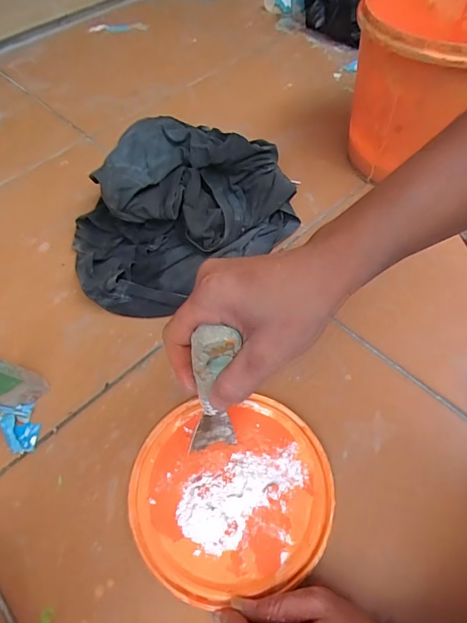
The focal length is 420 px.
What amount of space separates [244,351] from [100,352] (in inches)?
10.52

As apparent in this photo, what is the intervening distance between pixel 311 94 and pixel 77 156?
0.412 m

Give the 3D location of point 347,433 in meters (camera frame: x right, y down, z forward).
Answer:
(0.108, 0.116, 0.399)

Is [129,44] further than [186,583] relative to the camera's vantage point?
Yes

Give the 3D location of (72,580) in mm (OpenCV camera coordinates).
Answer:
(-132, 222, 346)

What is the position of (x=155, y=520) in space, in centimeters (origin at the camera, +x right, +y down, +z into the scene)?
(-6.8, 18.2, 36.7)

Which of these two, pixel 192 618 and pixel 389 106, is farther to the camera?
pixel 389 106

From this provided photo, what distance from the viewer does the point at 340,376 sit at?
0.434 meters

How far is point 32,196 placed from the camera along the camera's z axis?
2.088 ft

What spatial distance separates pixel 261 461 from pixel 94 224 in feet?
1.198

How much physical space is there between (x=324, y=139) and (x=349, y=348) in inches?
14.86

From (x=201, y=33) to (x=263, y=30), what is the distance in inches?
5.14

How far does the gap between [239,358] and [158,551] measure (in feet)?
0.700

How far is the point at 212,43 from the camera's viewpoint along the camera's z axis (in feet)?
2.823

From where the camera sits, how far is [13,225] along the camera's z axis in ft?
1.996

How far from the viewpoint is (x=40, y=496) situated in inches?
15.16

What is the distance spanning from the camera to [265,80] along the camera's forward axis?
776mm

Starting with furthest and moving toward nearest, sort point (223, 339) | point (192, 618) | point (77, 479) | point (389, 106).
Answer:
point (389, 106)
point (77, 479)
point (192, 618)
point (223, 339)

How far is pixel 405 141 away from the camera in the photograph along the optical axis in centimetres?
50.6

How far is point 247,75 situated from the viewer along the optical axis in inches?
31.24

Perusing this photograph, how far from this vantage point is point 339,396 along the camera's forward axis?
1.385 feet

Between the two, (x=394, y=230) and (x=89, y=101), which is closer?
(x=394, y=230)

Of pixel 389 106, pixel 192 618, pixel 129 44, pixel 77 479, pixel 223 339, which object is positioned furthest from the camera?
pixel 129 44
